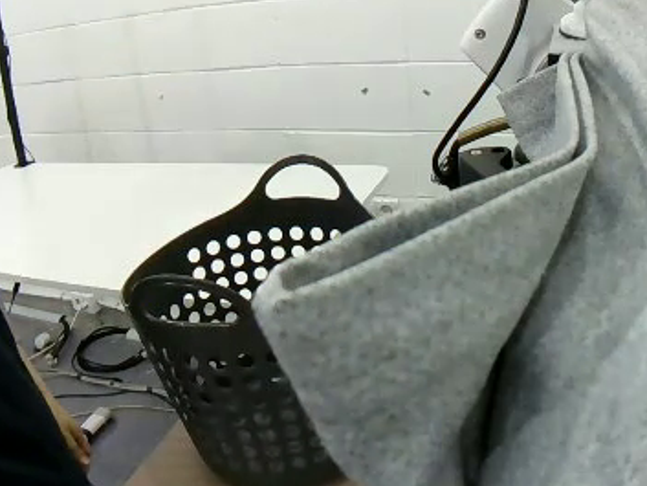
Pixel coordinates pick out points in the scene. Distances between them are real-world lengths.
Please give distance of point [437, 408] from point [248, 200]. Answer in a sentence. The Euclidean distance from point [437, 408] to point [248, 200] measures 2.0 ft.
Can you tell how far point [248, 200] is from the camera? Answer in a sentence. The scene depth at point [248, 200] is 2.2 ft.
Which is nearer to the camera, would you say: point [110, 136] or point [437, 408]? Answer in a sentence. Between point [110, 136] and point [437, 408], the lens is nearest to point [437, 408].
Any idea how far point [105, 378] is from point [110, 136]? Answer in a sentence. Point [110, 136] lies at a distance from point [105, 378] of about 2.9 ft.
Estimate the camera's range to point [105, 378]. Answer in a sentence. Point [105, 378] is at a depth of 7.6 ft.
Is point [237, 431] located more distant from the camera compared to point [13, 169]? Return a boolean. False
